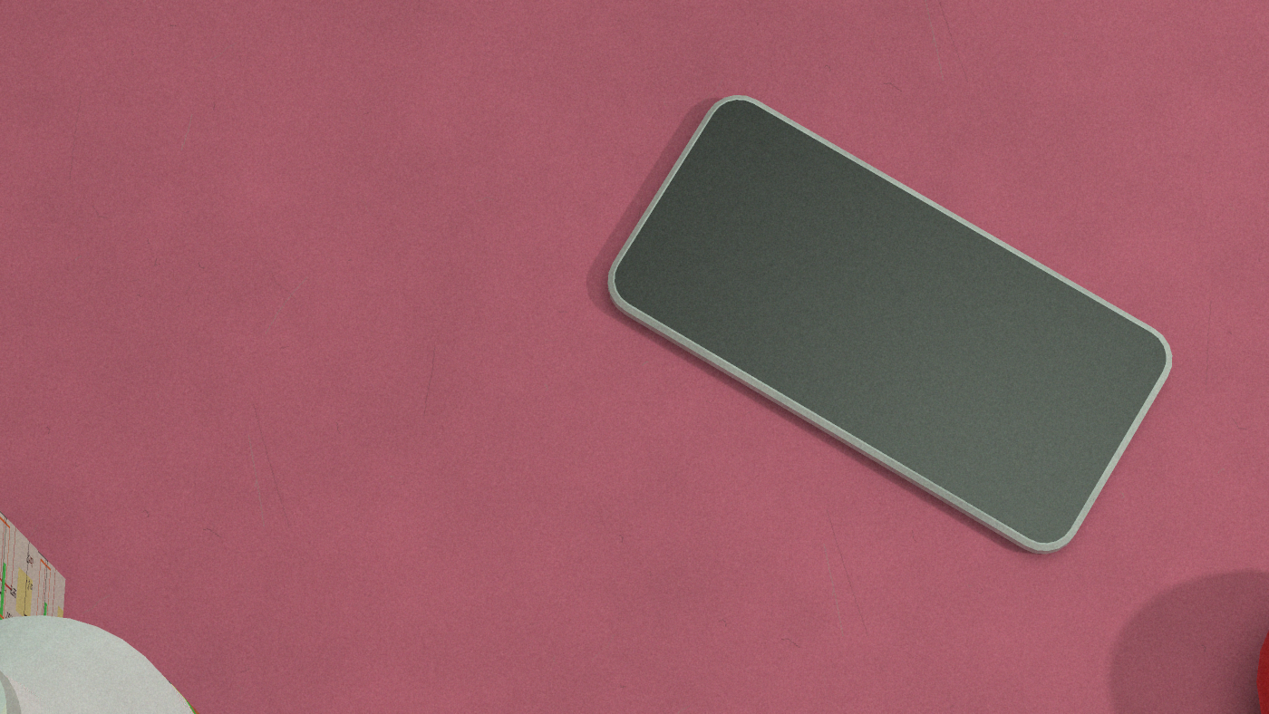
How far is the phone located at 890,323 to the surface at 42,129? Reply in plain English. The distance from the phone located at 890,323 to the surface at 42,129 is 25.6 cm.
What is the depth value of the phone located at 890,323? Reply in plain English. The z-distance from the camera to the phone located at 890,323 is 101.0 cm.
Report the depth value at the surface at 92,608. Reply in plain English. The surface at 92,608 appears at a camera distance of 100.0 cm.
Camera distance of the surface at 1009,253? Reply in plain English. The camera sees the surface at 1009,253 at a depth of 101.5 cm.
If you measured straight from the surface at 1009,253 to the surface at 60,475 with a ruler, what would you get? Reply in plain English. The vector from the surface at 1009,253 to the surface at 60,475 has a length of 28.1 cm.
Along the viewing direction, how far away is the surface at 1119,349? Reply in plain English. The camera depth at the surface at 1119,349 is 100.8 cm.
